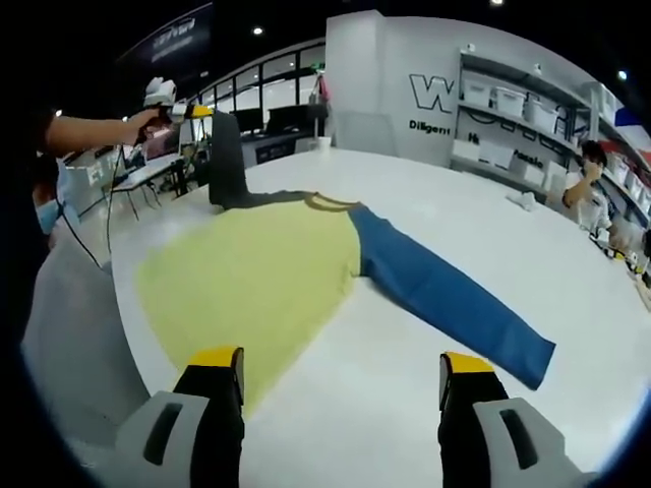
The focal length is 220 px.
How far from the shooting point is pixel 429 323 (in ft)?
0.72

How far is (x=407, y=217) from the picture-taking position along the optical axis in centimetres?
43.2

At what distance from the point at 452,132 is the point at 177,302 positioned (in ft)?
9.00

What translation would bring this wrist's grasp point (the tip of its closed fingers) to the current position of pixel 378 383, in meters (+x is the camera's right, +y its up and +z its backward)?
(0.027, -0.063, -0.041)

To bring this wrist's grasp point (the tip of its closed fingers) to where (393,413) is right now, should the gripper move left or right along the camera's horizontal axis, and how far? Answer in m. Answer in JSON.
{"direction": "right", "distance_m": 0.037}

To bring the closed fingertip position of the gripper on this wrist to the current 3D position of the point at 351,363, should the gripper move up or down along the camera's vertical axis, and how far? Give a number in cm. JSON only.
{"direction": "down", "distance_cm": 4.9}

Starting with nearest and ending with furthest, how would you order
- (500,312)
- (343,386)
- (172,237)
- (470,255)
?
(343,386) < (500,312) < (470,255) < (172,237)

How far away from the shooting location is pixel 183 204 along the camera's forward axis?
1.724ft

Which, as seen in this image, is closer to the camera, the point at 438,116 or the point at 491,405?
the point at 491,405

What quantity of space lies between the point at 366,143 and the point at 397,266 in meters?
1.18

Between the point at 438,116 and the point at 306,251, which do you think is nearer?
the point at 306,251

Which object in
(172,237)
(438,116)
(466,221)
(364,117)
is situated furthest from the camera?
(438,116)

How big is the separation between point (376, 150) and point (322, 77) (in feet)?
5.84

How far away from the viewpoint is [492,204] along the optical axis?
21.43 inches

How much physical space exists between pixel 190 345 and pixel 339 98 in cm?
289.8

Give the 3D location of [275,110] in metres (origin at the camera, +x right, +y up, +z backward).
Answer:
(-1.121, 2.592, -3.139)

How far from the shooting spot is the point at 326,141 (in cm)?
98.6

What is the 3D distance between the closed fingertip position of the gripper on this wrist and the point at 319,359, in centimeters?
8.2

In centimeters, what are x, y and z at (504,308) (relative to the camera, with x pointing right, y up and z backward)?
(23.0, -7.6, -22.5)

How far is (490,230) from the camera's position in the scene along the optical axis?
0.41m

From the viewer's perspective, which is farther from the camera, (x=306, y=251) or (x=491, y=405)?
(x=306, y=251)

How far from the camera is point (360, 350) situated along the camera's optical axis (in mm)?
199

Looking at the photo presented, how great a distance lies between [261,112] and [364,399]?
3.50m

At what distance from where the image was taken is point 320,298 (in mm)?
253

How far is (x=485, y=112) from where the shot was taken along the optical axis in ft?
4.40

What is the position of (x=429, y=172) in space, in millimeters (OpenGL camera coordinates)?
(380, 335, -783)

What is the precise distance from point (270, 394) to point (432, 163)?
2.71 m
